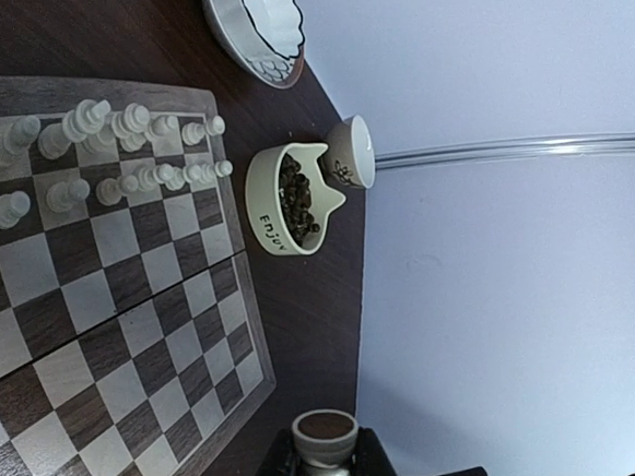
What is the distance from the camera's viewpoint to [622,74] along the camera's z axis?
478mm

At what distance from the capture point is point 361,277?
70.7 cm

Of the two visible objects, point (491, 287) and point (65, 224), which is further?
point (491, 287)

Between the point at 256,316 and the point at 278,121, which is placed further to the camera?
the point at 278,121

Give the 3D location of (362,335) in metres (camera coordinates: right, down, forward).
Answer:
(0.091, 0.198, 0.724)

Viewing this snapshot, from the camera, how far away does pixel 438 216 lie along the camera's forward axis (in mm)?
764

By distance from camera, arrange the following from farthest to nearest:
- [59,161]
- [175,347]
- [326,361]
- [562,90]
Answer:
[562,90]
[326,361]
[175,347]
[59,161]

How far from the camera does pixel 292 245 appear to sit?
38.1cm

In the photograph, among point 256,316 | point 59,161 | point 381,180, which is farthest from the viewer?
point 381,180

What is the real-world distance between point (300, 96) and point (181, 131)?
0.30 m

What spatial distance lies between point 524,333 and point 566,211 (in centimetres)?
27.6

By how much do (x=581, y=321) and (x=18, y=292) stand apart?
2.544 ft

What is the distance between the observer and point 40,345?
144 mm

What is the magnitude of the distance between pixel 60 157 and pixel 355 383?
596 millimetres

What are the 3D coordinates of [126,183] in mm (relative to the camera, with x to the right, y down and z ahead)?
(-104, -30, 181)

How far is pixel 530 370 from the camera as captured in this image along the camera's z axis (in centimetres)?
56.2

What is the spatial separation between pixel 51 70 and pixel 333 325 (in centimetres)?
49.3

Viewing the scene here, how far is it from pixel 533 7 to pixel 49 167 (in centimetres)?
61.8

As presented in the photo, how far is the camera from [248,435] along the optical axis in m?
0.33

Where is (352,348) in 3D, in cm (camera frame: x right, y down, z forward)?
(6.2, 19.7, 63.2)

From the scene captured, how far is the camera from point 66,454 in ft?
0.46

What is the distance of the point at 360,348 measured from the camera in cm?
71.3
